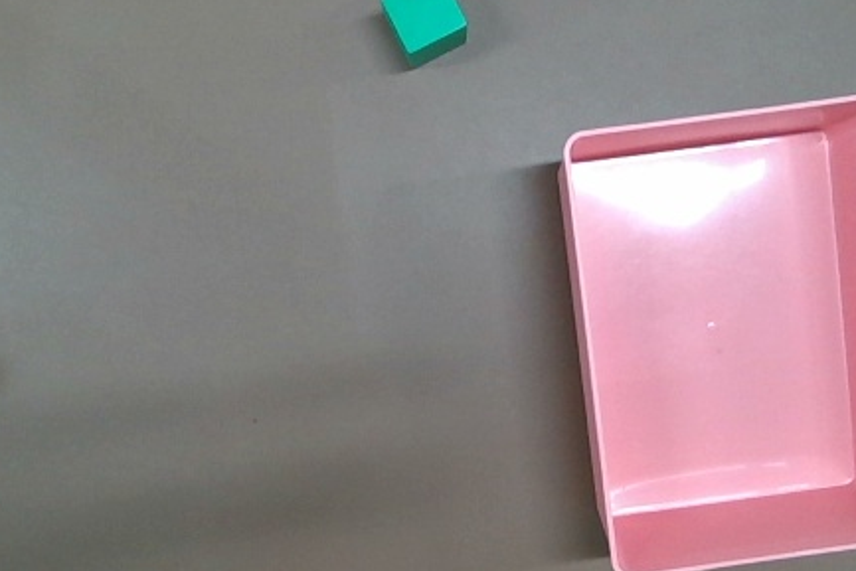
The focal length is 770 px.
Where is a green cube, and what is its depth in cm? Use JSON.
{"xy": [424, 10], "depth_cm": 56.4}
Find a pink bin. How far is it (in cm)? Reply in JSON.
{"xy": [744, 247], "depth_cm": 63.0}
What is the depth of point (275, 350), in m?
0.638
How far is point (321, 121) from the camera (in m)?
0.620
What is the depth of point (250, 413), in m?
0.643
